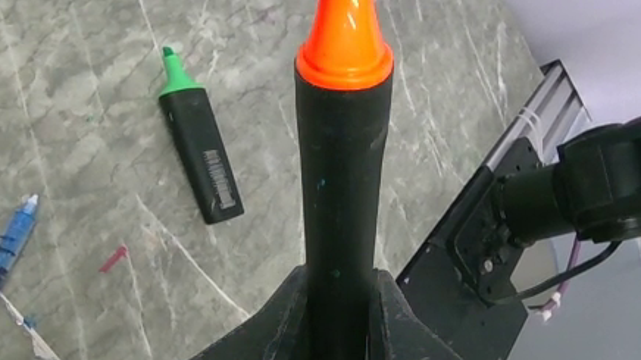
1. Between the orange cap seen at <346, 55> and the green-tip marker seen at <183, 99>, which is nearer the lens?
orange cap
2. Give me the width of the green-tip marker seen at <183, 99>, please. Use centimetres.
2.5
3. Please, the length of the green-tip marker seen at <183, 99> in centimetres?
9.9
